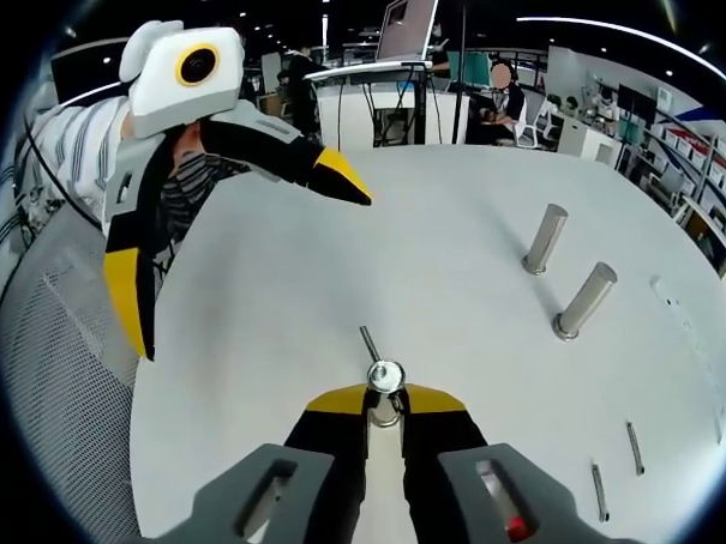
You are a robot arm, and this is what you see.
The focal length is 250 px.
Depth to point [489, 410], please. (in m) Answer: Around 0.121 meters
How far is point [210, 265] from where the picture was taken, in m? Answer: Around 0.233 meters
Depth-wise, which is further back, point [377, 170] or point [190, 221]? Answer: Point [190, 221]
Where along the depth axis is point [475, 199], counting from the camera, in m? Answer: Around 0.292 meters
